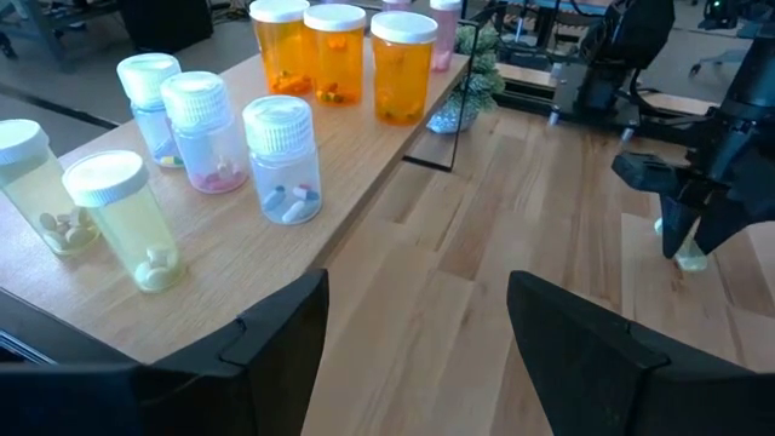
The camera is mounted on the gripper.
Relative to the gripper, the yellow-green medicine bottle at (105, 179) is on the left.
Depth-wise, along the approach, the yellow-green medicine bottle at (105, 179) lies in front of the fingers by 42 millimeters.
Aiming the end effector at the yellow-green medicine bottle at (105, 179) requires, in the camera image, a move up.
